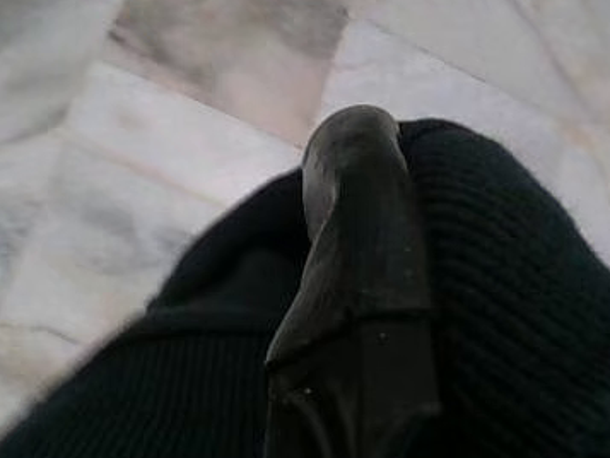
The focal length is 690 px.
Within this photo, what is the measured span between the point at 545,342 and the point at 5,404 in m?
0.76

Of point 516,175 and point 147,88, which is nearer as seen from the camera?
point 516,175

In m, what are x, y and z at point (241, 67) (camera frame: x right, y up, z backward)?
(-0.081, 0.209, -0.881)

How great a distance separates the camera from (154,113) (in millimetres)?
853

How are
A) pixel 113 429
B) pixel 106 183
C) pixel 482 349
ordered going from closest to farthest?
pixel 482 349, pixel 113 429, pixel 106 183

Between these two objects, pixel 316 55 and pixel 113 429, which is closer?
pixel 113 429

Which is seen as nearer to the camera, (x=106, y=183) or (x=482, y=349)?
(x=482, y=349)

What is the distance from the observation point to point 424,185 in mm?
75

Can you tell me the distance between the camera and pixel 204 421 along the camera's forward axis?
0.08 meters

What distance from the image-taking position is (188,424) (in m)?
0.08

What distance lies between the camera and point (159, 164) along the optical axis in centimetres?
82.9

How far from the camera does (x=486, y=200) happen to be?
7.1 cm

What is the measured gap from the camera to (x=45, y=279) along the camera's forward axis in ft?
2.53

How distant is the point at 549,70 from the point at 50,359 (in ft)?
2.34

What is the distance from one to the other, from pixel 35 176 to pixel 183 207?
181mm

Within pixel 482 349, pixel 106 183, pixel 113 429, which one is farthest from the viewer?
pixel 106 183

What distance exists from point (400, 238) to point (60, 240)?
2.556 ft

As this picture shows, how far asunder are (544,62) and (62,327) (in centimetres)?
69.2

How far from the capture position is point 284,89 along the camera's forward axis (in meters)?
0.87

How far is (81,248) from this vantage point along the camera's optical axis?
0.79 m

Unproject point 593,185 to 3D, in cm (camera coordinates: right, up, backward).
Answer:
(36.8, 5.6, -85.9)

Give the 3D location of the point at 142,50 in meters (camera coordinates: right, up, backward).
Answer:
(-0.210, 0.232, -0.885)

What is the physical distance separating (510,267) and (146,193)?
0.78m
